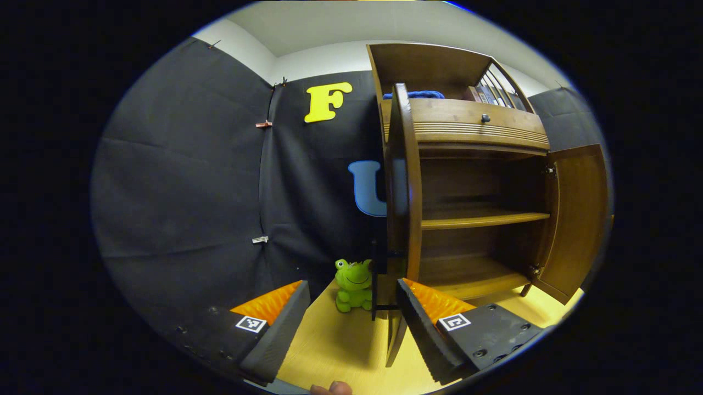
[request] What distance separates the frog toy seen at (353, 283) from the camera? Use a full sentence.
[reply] Looking through the camera, the frog toy seen at (353, 283) is about 52.4cm away.
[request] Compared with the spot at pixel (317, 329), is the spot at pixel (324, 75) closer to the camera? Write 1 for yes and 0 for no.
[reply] 0
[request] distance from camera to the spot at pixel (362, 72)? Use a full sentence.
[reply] The spot at pixel (362, 72) appears at a camera distance of 85.3cm.
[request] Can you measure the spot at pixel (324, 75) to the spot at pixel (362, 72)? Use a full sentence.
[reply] A string stretched from the spot at pixel (324, 75) to the spot at pixel (362, 72) would measure 25.2cm.
